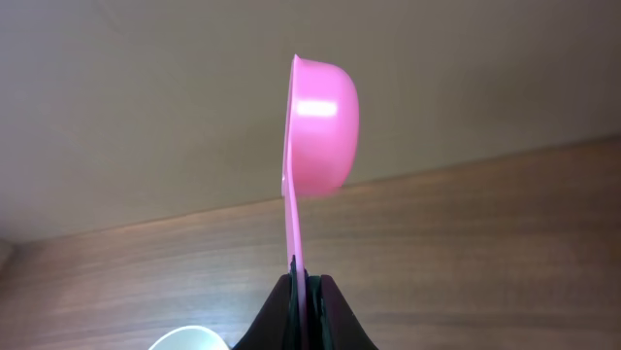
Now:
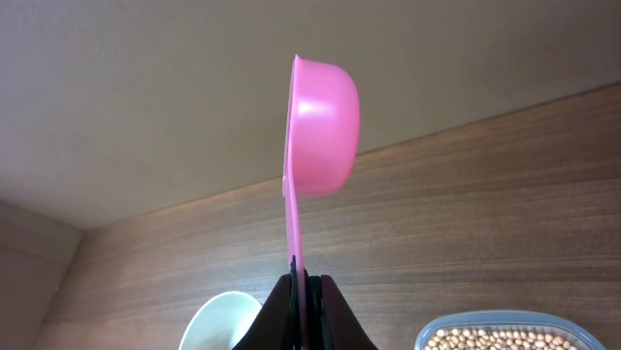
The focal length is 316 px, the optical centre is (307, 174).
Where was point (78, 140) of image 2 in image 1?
[30, 147]
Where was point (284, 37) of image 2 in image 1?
[272, 69]
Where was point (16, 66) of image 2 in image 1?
out of view
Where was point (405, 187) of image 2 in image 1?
[375, 225]
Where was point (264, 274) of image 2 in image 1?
[225, 306]
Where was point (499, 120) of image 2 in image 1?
[466, 167]
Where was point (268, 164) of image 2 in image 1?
[238, 190]
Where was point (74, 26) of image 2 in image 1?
[47, 30]
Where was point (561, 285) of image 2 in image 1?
[520, 333]
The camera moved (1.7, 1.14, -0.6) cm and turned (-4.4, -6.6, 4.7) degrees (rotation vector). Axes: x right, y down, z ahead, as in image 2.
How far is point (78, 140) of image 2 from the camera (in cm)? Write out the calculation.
In image 1: (30, 147)
Lens distortion: small
With the camera's turn undone = (30, 147) rotated by (4.4, 6.6, -4.7) degrees = (85, 145)
Parallax in x = 85 - 78 = 7 px, too small to triangulate
Estimated depth ≈ 58.7 cm
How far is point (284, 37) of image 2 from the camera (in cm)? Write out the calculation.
In image 1: (272, 69)
Lens distortion: small
With the camera's turn undone = (272, 69) rotated by (4.4, 6.6, -4.7) degrees = (298, 44)
Parallax in x = 298 - 284 = 14 px
Pixels from centre = 298 - 307 = -9 px
Depth = (focal length * move right - pixels from centre * move ahead) / parallax = (316 * 1.7 - (-9) * (-0.6)) / 14 = (537.2 - 5.4) / 14 = 531.8 / 14 = 38.0 cm
